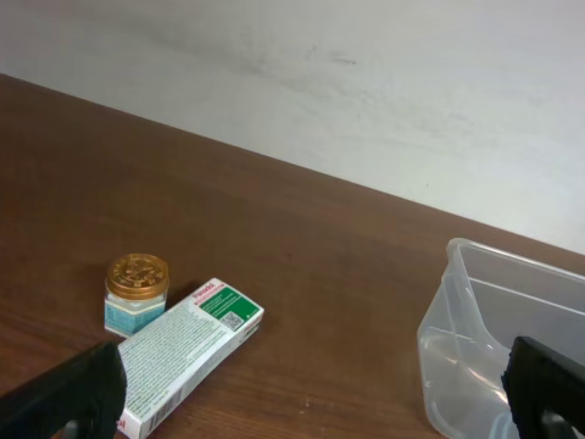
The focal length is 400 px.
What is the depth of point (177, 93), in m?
0.61
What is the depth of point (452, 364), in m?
0.30
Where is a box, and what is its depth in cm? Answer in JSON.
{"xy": [173, 353], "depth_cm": 24.8}
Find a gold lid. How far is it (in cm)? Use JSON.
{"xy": [138, 274], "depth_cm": 26.6}
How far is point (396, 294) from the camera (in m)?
0.42
